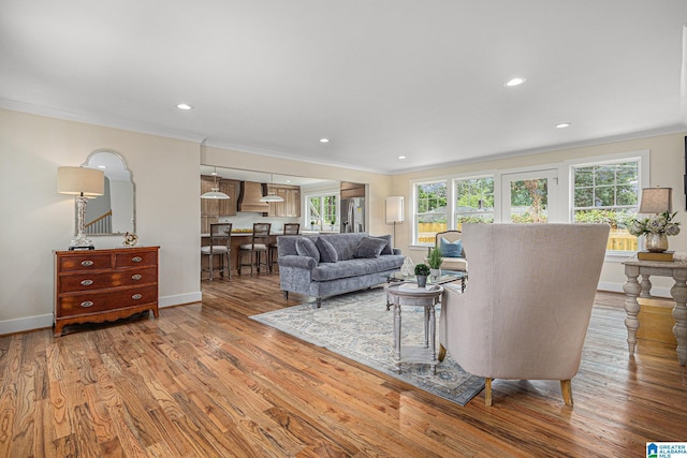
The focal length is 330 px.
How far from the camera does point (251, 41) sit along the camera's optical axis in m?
2.25

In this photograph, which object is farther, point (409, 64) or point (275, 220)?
point (275, 220)

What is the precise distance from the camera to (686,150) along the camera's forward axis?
14.0 feet

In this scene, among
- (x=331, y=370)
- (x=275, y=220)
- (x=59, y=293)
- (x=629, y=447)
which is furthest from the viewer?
(x=275, y=220)

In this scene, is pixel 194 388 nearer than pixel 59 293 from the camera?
Yes

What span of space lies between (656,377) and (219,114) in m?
4.54

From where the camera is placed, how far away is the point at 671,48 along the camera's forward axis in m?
2.33

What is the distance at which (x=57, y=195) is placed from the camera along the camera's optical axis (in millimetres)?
3607

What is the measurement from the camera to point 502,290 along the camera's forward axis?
182 cm

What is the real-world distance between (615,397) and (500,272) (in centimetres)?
117

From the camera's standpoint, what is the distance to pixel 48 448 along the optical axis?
63.3 inches

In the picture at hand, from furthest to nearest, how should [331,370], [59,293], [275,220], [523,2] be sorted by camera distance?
[275,220] → [59,293] → [331,370] → [523,2]

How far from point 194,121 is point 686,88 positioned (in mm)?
4942

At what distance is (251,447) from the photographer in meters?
1.61

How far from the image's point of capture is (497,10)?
1911 mm

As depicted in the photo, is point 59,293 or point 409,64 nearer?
point 409,64

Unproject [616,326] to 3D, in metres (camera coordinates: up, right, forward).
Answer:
(-1.01, 2.83, 3.39)

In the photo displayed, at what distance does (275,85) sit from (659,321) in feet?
13.2

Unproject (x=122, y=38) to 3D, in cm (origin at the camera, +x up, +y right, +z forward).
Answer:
(128, -148, 220)

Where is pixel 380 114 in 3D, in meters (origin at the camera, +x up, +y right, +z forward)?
(1.33, 0.43, 3.79)

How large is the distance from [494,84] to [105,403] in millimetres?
3793

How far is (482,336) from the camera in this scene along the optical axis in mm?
1911

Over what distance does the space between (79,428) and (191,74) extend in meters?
2.57
